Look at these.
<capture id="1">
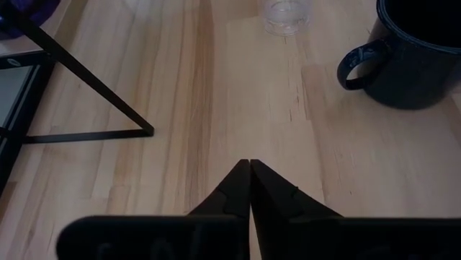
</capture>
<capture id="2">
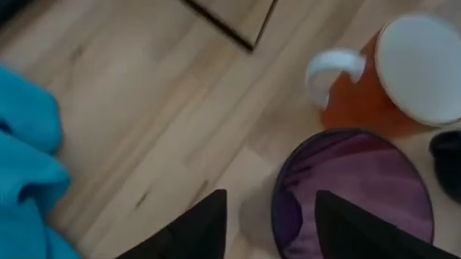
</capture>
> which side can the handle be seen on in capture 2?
right
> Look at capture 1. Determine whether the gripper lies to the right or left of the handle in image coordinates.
left
